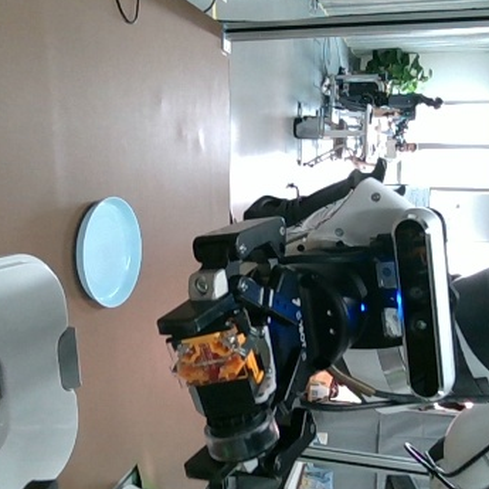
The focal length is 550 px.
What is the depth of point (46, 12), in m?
0.743
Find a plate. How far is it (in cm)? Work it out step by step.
Position in the image: (109, 245)
Endpoints: (108, 199), (108, 306)
Span in the image = 306 - 199 = 107 px
Real span ≈ 18.2 cm
Depth = focal length × real span / span in the image = 550 × 18.2 / 107 = 93.6 cm
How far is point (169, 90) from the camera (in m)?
1.128
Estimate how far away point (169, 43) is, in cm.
111.5
